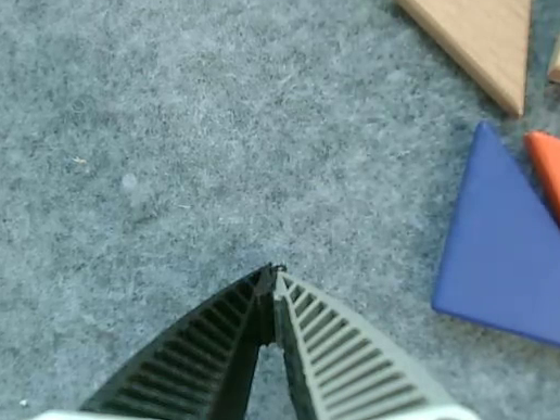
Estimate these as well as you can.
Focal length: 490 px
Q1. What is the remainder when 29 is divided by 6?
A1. The remainder is 5.

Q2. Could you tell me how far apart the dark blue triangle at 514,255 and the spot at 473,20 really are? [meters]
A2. 0.058

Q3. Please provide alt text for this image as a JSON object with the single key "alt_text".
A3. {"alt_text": "Ribbed gripper fingers above a grey felt-like surface, with blue, orange-red and tan pieces at the right."}

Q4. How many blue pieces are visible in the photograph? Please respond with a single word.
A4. One

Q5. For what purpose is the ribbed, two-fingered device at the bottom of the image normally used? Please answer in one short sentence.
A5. It is normally used to grasp and pick up objects.

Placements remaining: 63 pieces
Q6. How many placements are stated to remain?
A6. 63 pieces

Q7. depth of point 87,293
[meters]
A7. 0.153

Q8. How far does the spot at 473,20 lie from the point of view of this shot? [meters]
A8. 0.119

